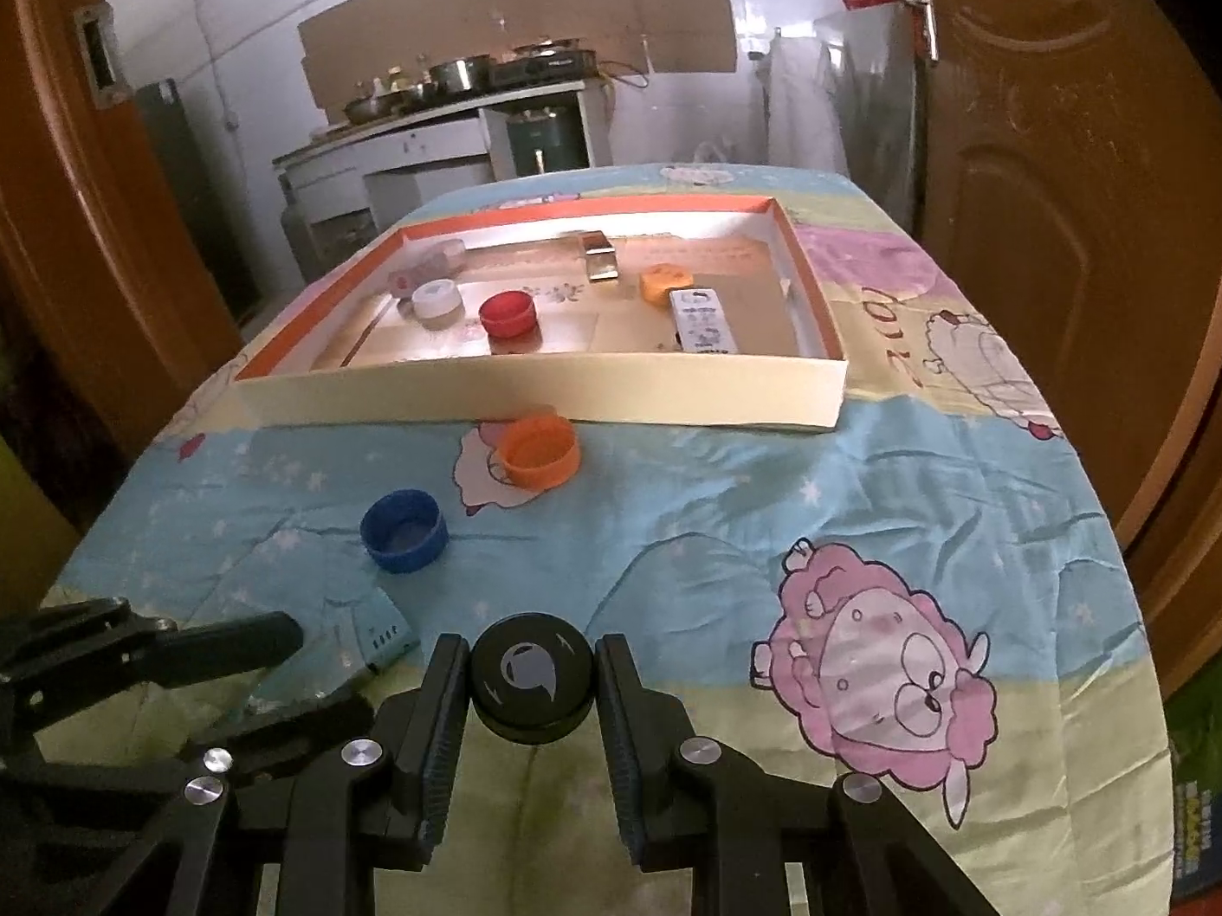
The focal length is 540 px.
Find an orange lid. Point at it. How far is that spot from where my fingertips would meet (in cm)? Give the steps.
Where the fingertips would meet: at (540, 658), depth ≈ 12.9 cm
Orange lid: at (538, 452), depth ≈ 20.1 cm
Forward = object depth - fingertip depth = 20.1 - 12.9 = 7.2 cm
Right of the fingertips ≈ 0.0 cm
Down from the fingertips ≈ -5.9 cm
Straight-line distance = √(forward² + right² + down²) = √(7.2² + 0.0² + (-5.9)²) = 9.3 cm
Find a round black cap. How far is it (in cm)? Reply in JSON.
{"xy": [528, 667], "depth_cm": 11.5}
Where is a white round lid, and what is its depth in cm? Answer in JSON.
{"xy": [432, 299], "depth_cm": 30.0}
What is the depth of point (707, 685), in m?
0.13
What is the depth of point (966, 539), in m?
0.14
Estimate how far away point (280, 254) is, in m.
2.40
